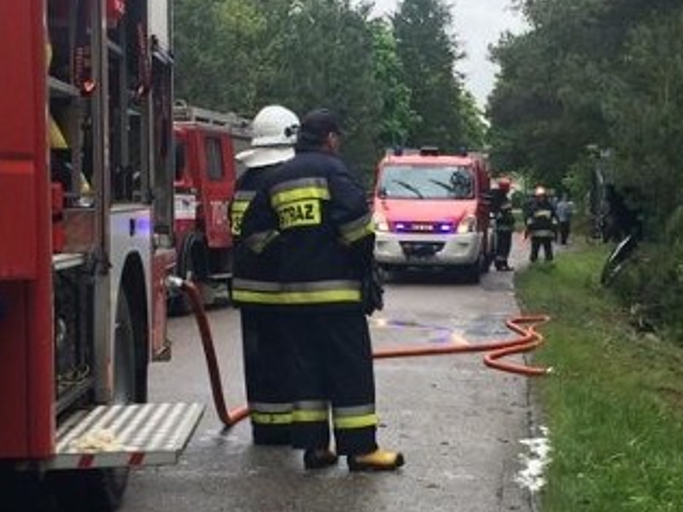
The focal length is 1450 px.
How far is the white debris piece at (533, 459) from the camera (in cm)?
832.0
